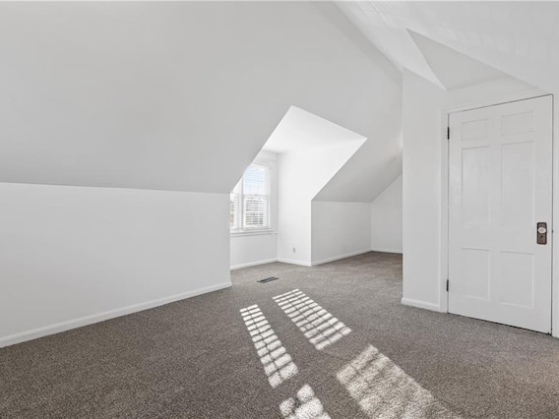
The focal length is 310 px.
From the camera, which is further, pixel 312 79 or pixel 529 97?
pixel 312 79

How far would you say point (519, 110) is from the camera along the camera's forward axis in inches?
110

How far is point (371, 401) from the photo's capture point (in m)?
1.75

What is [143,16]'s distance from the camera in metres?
2.13

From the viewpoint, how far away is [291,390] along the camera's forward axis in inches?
73.4

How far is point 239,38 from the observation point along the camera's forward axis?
8.66 feet

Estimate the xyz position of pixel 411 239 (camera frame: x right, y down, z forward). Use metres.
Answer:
(1.51, 0.34, 3.49)

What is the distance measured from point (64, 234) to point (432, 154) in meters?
3.79

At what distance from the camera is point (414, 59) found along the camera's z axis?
2920 millimetres

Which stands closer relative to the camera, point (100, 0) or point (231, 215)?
point (100, 0)

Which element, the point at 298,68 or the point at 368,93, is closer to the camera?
the point at 298,68

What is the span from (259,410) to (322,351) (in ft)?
2.69

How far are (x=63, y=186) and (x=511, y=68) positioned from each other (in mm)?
3502

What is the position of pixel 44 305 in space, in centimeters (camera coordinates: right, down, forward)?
(-209, 85, 276)

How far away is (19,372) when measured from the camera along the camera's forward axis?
2.14 m

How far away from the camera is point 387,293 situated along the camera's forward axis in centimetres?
401

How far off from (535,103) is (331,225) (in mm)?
4295

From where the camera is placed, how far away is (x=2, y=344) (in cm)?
253

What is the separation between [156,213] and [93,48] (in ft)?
6.14

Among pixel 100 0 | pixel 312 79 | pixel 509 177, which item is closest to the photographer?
pixel 100 0

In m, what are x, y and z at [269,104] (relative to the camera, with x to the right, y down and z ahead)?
(-0.12, -1.19, 3.49)

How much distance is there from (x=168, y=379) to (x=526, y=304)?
308cm

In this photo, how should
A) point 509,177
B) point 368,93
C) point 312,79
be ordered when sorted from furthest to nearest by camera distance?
point 368,93 > point 312,79 > point 509,177
